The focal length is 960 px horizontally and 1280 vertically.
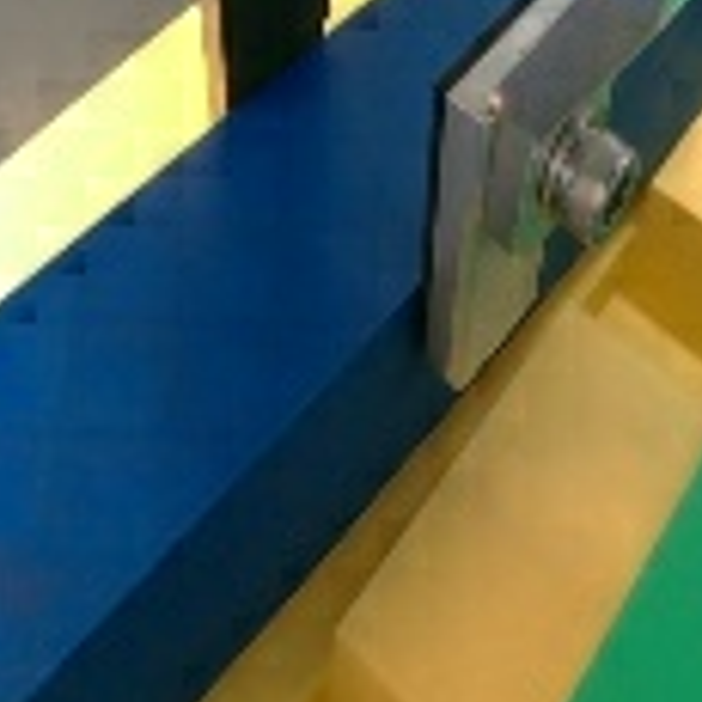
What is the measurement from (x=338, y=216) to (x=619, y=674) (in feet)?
0.190

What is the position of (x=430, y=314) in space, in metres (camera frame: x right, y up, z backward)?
(0.011, 0.004, -0.129)

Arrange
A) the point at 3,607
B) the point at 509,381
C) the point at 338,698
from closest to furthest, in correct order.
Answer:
the point at 3,607, the point at 338,698, the point at 509,381

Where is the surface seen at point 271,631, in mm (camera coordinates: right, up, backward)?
(-12, -33, -147)

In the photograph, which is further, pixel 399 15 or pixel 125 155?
pixel 125 155

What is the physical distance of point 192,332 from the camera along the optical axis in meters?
0.121

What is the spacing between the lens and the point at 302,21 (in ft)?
0.487

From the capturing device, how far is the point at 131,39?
0.292 meters

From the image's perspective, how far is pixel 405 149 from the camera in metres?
0.140

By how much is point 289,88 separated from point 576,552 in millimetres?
72

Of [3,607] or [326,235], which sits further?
[326,235]

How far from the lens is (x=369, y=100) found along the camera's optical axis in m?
0.145

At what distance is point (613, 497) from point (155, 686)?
82 mm

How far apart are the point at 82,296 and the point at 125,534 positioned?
0.093 ft

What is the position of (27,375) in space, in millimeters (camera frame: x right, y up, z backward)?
(-40, -2, -116)

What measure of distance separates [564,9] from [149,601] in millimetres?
69

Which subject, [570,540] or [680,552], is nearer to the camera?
[680,552]

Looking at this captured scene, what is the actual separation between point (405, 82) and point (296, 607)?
63mm

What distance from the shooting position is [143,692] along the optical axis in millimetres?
117

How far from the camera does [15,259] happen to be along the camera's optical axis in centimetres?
17.4

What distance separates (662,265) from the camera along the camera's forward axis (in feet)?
0.677

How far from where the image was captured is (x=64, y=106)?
275 millimetres

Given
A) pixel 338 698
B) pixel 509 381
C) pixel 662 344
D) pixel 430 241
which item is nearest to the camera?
pixel 430 241
